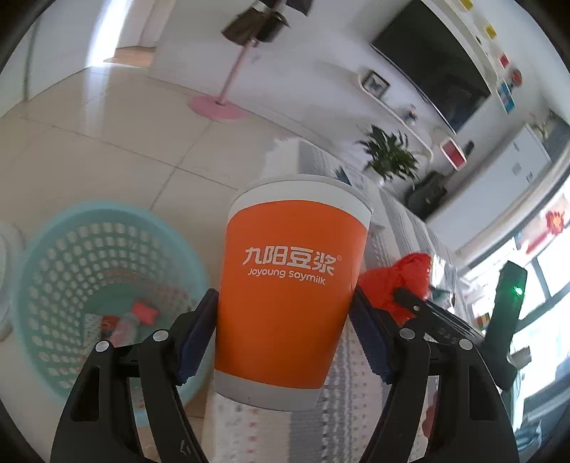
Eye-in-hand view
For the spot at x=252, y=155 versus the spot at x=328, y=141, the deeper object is the spot at x=328, y=141.
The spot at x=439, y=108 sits 120.2 cm from the camera.
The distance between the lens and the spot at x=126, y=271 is 30.4 cm.
